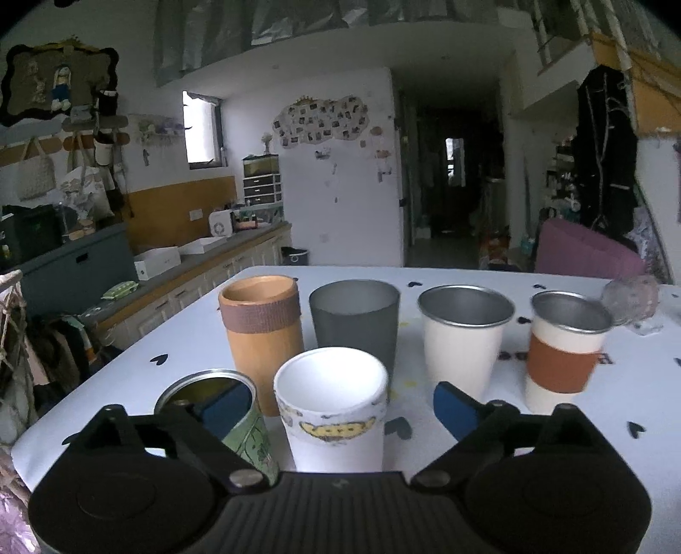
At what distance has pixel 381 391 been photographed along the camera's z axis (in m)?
0.16

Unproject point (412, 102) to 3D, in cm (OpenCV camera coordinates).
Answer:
(91.6, -261.0, 328.8)

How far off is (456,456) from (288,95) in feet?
10.36

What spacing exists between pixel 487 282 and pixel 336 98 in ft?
8.46

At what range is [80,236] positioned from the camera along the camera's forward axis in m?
1.11

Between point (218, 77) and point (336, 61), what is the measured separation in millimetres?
959

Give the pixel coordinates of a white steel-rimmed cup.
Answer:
[463, 337]

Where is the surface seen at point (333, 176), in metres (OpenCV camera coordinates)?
(-0.058, -1.205, 2.671)

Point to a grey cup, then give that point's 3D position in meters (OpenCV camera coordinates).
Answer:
(355, 324), at (0.011, 0.010, 0.226)

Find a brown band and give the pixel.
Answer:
[261, 319]

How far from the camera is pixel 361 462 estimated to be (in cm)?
16.9

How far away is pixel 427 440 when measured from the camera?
0.24 metres

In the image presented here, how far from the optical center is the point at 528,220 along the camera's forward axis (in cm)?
224.0

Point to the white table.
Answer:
(616, 392)

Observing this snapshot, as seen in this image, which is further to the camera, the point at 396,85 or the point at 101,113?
the point at 396,85

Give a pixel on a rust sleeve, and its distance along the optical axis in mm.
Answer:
[561, 354], 204 mm

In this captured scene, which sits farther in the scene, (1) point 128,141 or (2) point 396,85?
(2) point 396,85

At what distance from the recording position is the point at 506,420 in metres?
0.08

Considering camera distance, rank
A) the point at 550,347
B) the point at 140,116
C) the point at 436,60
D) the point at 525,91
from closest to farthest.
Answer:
the point at 550,347 → the point at 525,91 → the point at 140,116 → the point at 436,60

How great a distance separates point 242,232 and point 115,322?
61.93 inches

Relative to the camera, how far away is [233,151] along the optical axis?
2.78 meters

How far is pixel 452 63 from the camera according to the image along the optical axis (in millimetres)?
1881

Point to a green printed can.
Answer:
[251, 431]
